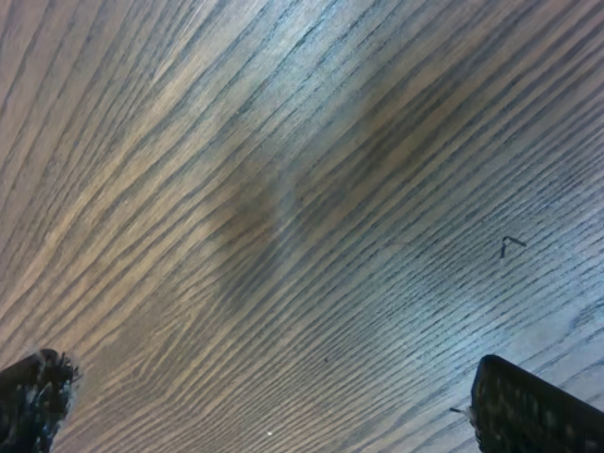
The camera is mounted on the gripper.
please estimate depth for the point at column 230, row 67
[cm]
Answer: 14.1 cm, roughly.
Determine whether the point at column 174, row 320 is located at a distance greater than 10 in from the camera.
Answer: no
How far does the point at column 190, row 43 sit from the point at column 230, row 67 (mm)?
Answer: They're about 17 mm apart.
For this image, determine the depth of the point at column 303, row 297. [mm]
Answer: 169 mm, roughly.
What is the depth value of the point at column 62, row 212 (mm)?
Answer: 177 mm.
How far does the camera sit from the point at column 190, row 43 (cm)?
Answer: 14.1 cm from the camera.
